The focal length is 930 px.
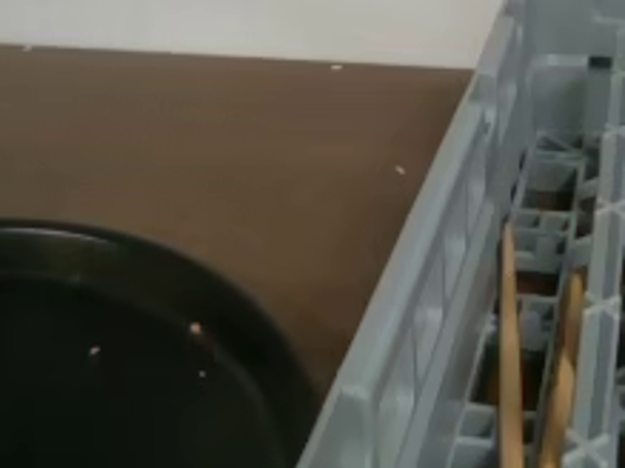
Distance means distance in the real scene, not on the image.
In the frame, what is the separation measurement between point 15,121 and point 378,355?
44.2cm

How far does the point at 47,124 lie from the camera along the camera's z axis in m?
0.600

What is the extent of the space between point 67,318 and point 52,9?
35.9 centimetres

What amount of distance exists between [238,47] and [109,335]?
0.325 metres

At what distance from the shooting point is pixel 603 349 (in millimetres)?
308

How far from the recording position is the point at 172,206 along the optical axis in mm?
501

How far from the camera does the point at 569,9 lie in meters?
0.468

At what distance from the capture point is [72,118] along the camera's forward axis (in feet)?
1.988

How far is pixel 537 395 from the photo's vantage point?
34.4 cm

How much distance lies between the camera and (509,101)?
1.330 ft

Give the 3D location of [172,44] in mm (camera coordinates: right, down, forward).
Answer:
(-100, -140, 690)

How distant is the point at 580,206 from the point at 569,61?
0.091 metres

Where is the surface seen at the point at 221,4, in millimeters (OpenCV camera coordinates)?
(-62, -163, 661)

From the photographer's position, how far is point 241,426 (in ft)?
1.152

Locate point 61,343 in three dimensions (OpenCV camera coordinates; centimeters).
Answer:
(-10.2, 4.5, 40.3)

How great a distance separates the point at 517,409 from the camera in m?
0.322
